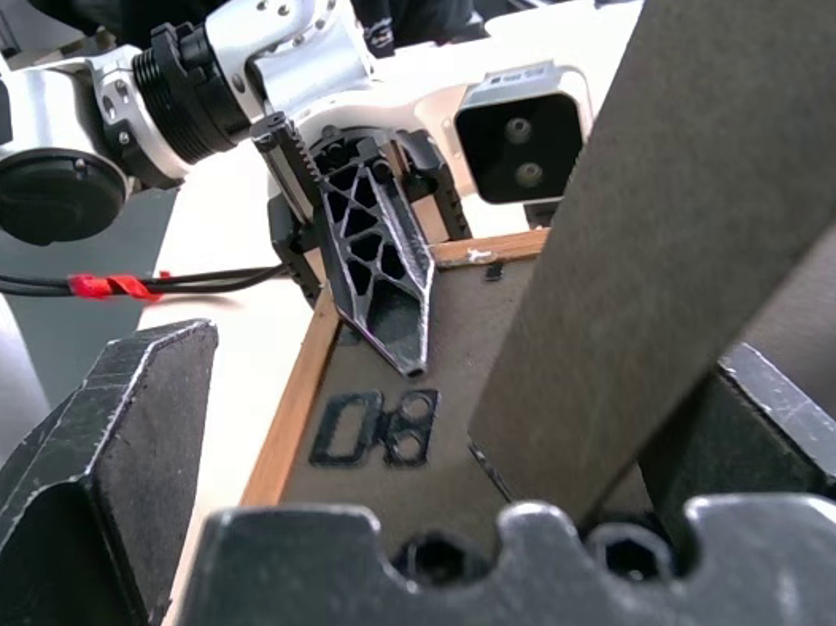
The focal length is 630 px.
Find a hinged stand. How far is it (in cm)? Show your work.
Pixel: (661, 218)
Edges: (576, 169), (799, 261)
Span in the image = √((799 - 576)² + (261 - 169)²) = 241 px
Real span ≈ 2.9 cm
Distance = focal length · real span / span in the image = 630 · 2.9 / 241 = 7.6 cm
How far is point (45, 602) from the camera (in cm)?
5.8
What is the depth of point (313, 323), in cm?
16.8
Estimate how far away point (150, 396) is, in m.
0.07
